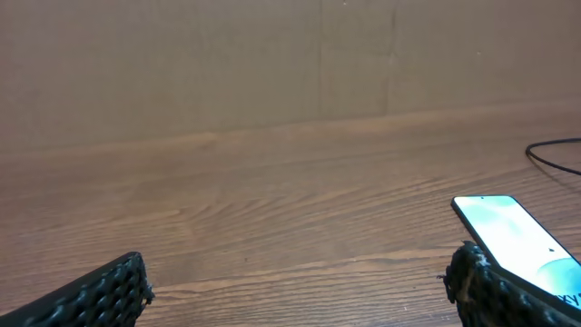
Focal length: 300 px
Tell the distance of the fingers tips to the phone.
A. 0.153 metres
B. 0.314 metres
B.
